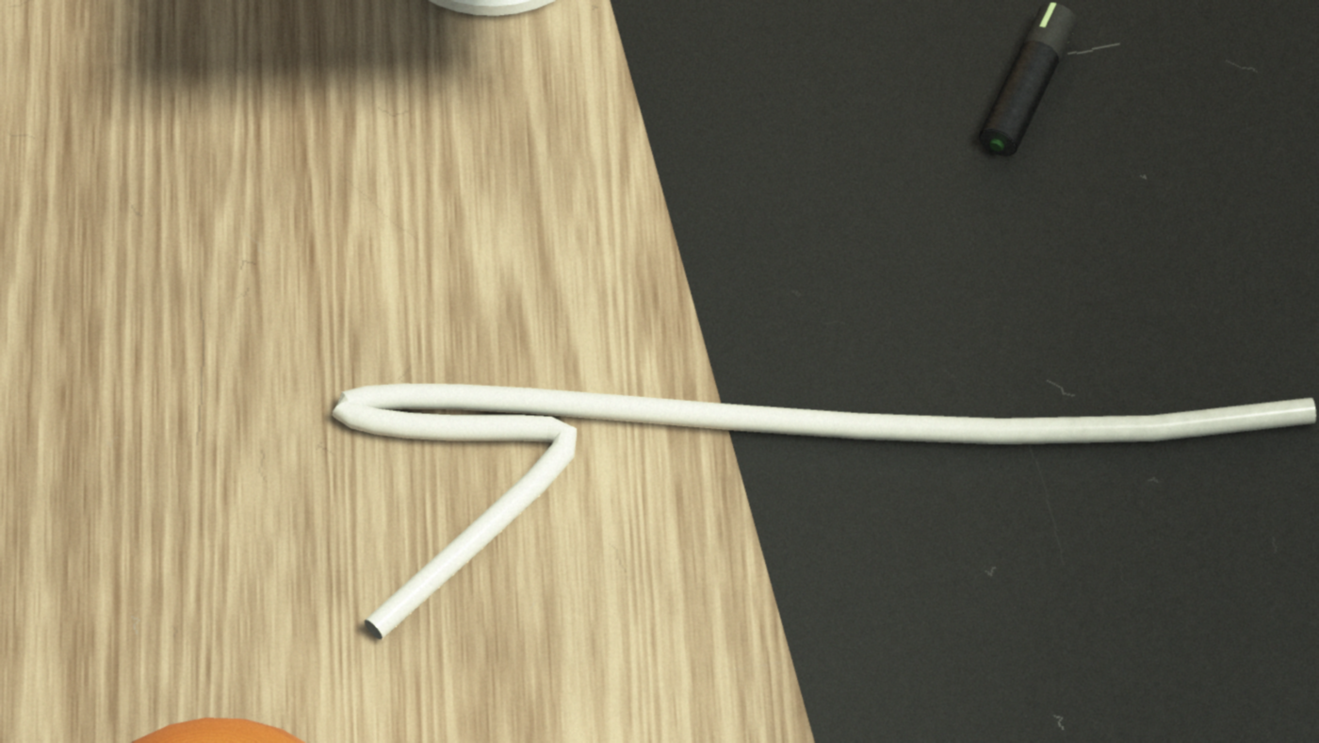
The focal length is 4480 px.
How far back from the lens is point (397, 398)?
Looks like 1092 mm.
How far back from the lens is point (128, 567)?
Looks like 1074 mm.
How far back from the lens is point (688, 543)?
Looks like 1076 mm.
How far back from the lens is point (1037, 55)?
Looks like 1141 mm.
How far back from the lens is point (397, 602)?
Looks like 1060 mm.
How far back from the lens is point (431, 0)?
Looks like 1163 mm.
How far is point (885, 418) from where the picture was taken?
About 1087 mm.
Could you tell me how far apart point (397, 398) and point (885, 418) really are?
Just about 119 mm.
